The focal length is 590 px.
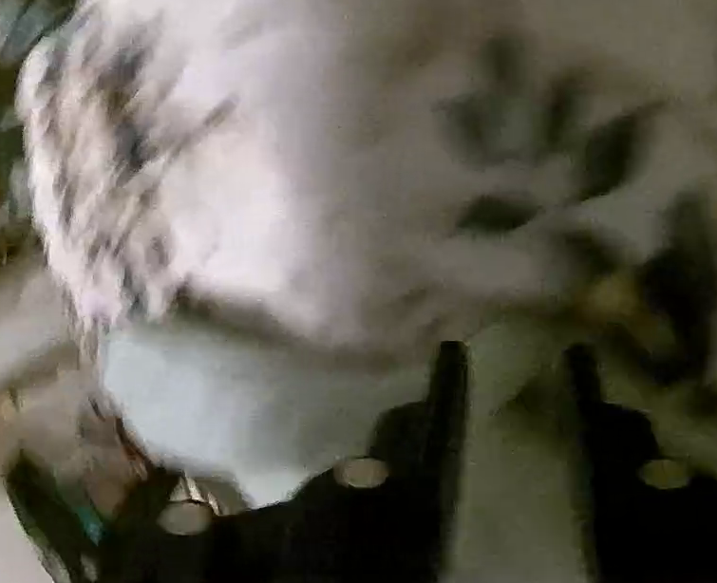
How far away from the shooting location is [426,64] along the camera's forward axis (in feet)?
0.626

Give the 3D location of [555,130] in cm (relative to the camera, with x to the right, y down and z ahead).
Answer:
(6.0, -5.0, 16.6)

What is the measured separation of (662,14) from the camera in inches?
4.98

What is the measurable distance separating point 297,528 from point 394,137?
16.6 cm

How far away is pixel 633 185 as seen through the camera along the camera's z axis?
0.507ft

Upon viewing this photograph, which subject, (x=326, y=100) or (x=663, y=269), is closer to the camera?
(x=663, y=269)

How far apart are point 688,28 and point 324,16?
0.145m

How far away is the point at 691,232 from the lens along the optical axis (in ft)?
0.480

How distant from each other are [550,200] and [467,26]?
2.54 inches

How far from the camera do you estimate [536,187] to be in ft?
0.589

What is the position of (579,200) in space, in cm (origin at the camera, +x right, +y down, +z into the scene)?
(6.9, -2.8, 17.0)

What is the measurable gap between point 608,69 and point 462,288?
4.01 inches

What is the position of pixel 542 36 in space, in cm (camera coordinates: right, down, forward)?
(5.3, -7.7, 15.5)

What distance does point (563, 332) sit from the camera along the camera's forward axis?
0.194 metres

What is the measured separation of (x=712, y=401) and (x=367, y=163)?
0.520 ft

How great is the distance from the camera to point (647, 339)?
17.1 cm

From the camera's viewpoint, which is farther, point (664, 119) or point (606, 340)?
point (606, 340)

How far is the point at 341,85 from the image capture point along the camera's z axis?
0.735ft

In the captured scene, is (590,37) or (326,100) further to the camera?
(326,100)

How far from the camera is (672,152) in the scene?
141mm
